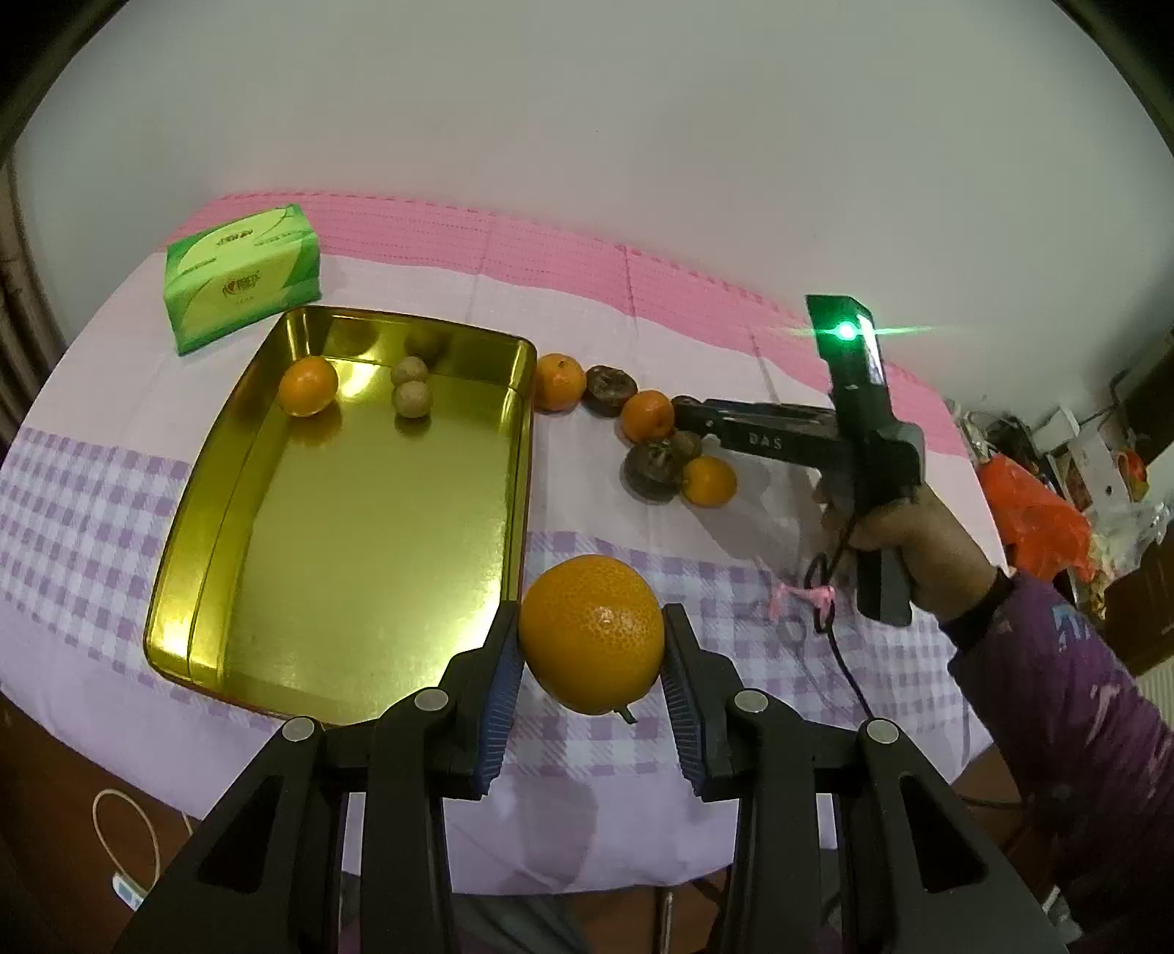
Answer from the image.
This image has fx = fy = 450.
Q: width of the dark fruit located at column 650, row 465? [millimetres]
A: 36 millimetres
Q: Which is nearer to the camera, would you say: the gold tray located at column 344, row 548 or the dark fruit located at column 650, row 465?
A: the gold tray
Q: How much distance separates the camera from the green tissue pack located at column 246, row 269? [millimetres]
A: 226 millimetres
